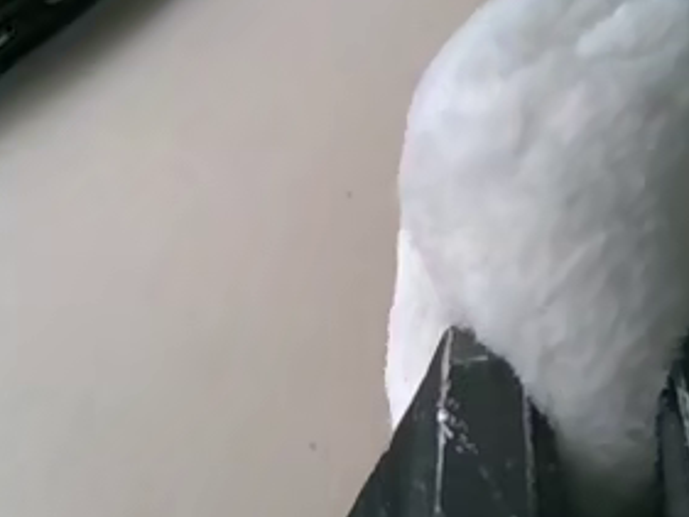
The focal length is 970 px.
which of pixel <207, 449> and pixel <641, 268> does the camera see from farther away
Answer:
pixel <207, 449>
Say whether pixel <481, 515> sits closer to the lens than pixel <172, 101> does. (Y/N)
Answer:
Y
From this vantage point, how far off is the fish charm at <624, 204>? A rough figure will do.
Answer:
approximately 3 in
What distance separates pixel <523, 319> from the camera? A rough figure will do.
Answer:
approximately 3 in
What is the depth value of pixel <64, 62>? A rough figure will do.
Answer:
approximately 10 in
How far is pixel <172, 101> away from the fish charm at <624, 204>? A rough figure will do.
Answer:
approximately 7 in
